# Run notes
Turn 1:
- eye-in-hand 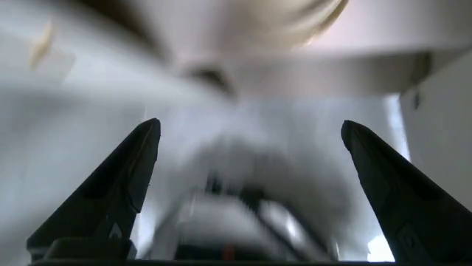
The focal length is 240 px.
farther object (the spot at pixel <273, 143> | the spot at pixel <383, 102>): The spot at pixel <273, 143>.
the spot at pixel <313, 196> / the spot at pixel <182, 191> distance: 17.1 in.
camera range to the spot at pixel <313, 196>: 26.6 in.
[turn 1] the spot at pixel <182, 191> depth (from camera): 32.9 in.
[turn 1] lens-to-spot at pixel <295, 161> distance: 27.3 in.
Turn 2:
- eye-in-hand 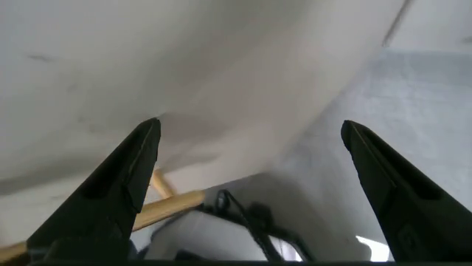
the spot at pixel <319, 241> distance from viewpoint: 25.6 in.
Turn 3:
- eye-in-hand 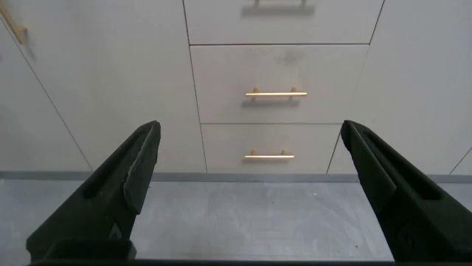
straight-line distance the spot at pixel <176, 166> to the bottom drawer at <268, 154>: 12.8 in.
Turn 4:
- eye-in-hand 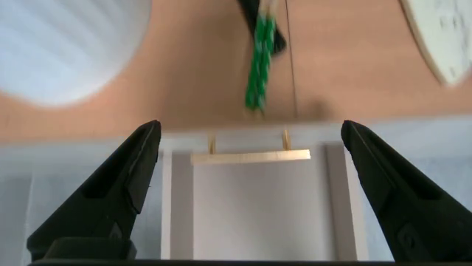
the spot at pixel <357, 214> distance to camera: 17.3 in.
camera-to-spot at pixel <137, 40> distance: 8.1 in.
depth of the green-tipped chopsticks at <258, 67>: 7.0 in.
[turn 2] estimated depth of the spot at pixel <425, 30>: 16.7 in.
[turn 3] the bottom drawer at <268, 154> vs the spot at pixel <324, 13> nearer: The spot at pixel <324, 13>.
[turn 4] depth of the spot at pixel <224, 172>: 22.9 in.
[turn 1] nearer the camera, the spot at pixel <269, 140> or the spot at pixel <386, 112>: The spot at pixel <386, 112>.
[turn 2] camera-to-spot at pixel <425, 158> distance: 22.6 in.
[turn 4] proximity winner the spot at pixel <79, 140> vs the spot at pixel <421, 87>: The spot at pixel <421, 87>.
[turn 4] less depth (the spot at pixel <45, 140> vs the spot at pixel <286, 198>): The spot at pixel <45, 140>.
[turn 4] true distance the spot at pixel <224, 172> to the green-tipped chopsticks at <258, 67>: 17.0 in.
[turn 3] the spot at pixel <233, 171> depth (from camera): 33.8 in.
